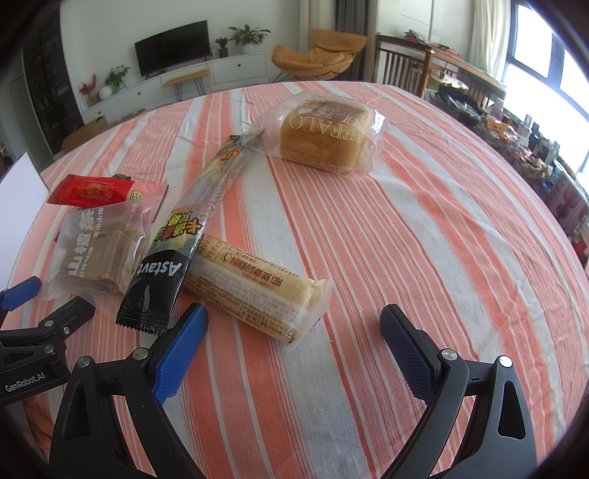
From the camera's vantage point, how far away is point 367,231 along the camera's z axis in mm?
149

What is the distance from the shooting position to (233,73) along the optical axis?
188.7 cm

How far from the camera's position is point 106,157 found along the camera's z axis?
0.245 m

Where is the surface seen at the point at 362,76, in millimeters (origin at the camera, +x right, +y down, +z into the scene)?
(725, -1712, 1777)

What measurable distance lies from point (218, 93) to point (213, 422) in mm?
501

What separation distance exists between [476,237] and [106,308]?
290mm

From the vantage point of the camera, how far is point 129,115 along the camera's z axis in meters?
1.771

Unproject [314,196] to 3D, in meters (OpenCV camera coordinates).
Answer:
(0.017, -0.036, 0.170)

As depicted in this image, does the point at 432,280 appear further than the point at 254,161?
No

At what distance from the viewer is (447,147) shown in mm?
236

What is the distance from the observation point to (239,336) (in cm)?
10.8

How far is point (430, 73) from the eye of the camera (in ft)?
3.465

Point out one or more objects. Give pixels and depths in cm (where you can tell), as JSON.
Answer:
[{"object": "long black-ended stick pack", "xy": [187, 235], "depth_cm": 11.4}, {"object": "bagged bread loaf", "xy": [324, 136], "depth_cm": 16.4}, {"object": "red packet", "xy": [95, 192]}, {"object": "pale cake roll", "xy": [253, 291], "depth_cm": 10.5}]

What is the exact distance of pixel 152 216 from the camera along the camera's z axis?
0.527 ft

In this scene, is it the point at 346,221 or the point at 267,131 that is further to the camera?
the point at 267,131

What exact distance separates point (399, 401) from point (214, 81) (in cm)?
273.2

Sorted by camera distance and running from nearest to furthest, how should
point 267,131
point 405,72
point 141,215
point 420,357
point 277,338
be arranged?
point 420,357, point 277,338, point 141,215, point 267,131, point 405,72

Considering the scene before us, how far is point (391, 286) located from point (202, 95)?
2.672 m
